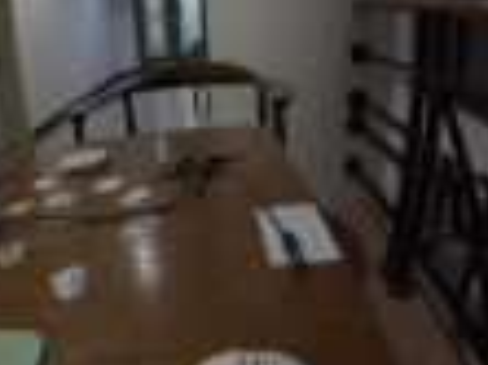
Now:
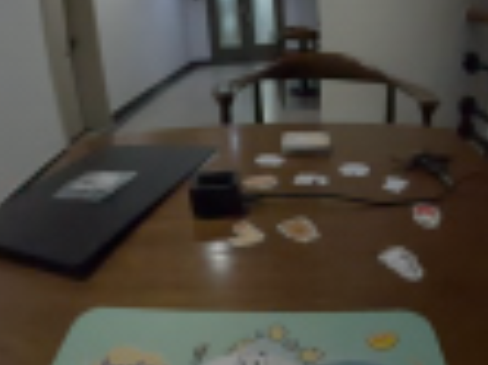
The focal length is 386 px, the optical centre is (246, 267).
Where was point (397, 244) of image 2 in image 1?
[77, 261]
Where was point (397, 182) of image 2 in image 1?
[139, 193]
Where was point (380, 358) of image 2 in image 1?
out of view
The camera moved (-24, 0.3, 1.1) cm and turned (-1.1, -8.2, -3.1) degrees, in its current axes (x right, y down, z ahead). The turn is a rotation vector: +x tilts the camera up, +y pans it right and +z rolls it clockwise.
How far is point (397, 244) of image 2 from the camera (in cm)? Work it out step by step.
In image 1: (77, 261)
Lens distortion: too large to triangulate
Depth ≈ 32.9 cm
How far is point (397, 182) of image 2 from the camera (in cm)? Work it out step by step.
In image 1: (139, 193)
Lens distortion: too large to triangulate
Depth ≈ 43.4 cm
